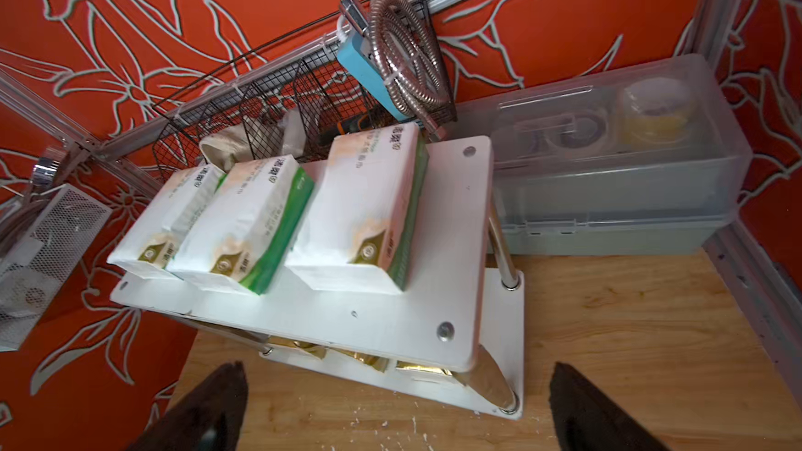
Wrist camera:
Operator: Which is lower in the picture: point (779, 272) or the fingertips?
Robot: the fingertips
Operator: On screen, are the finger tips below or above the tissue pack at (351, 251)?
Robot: below
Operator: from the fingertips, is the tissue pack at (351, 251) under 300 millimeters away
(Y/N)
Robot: Y
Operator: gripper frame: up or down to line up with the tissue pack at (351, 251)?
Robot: down
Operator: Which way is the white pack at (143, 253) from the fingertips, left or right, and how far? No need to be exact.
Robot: left 285 millimeters
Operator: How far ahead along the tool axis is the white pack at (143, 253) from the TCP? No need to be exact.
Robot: 214 millimeters
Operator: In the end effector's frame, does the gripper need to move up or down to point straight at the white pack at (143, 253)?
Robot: down
